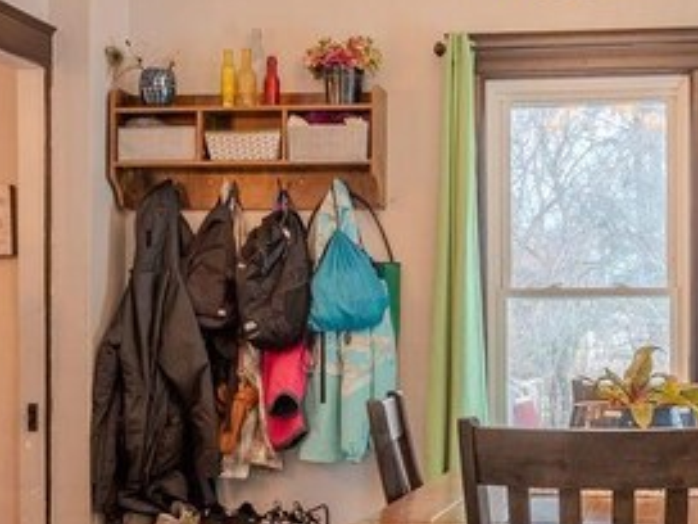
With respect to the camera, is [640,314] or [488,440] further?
[640,314]

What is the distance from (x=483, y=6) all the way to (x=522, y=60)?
26 cm

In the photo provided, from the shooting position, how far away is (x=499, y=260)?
4367 mm

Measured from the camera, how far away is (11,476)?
446cm

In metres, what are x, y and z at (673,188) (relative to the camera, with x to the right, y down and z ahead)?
(1.21, -0.28, 4.22)

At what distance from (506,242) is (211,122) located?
119cm

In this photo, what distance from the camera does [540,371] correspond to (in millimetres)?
4349

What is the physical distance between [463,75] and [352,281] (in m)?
0.86

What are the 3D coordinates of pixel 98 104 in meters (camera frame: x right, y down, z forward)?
(-0.90, -0.57, 4.42)

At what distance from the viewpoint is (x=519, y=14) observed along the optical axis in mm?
4330

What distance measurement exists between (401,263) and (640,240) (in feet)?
2.98

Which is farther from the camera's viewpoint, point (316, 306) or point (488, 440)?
point (316, 306)

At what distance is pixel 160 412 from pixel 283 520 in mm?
593

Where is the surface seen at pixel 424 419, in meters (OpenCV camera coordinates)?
(0.29, 0.60, 4.31)

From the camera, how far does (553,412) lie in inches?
171

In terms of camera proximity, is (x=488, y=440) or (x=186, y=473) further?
(x=186, y=473)

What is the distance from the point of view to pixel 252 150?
14.1 feet

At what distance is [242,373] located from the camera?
4.31 metres

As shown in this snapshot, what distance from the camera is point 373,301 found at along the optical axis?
4.18 m

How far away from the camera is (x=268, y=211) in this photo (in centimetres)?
443

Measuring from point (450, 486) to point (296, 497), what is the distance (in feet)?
6.23
